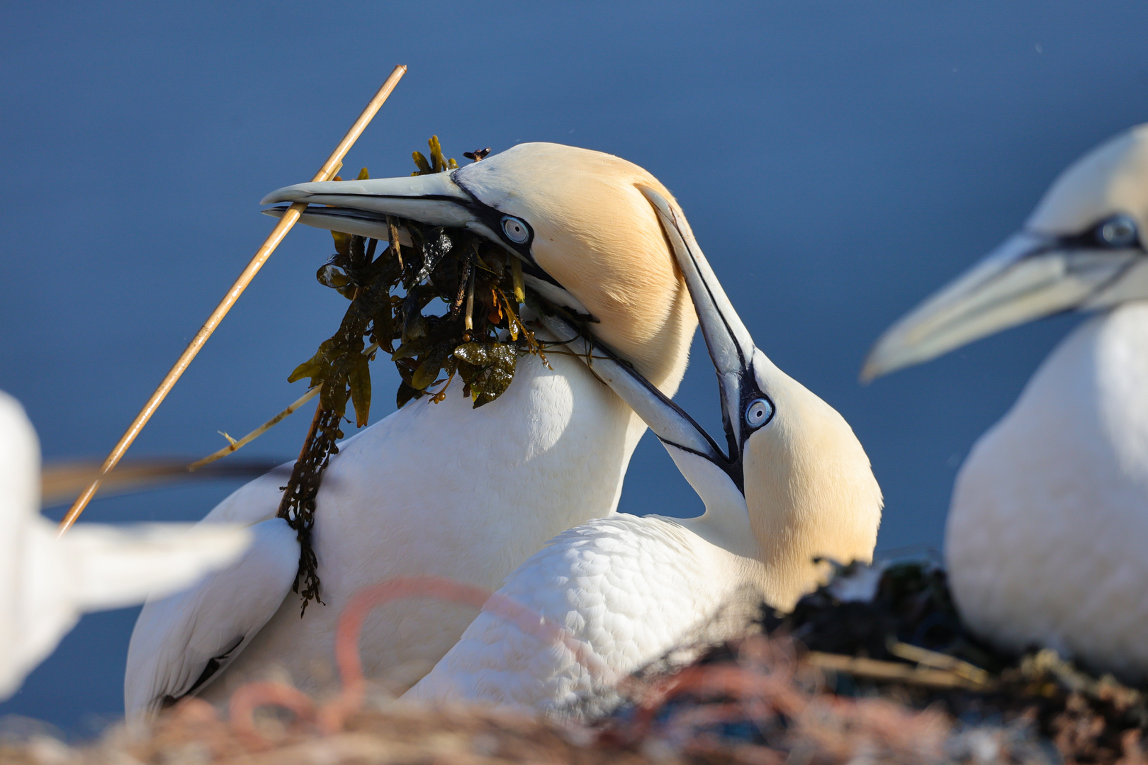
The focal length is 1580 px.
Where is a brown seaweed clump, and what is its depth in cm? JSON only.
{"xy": [412, 326], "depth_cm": 75.7}
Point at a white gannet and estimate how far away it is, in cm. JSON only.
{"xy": [446, 446], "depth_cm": 77.5}
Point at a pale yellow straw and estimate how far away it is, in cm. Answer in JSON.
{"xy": [232, 299], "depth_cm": 80.9}
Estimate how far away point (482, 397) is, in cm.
76.1
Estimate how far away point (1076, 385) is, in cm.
54.2
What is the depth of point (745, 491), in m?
0.754
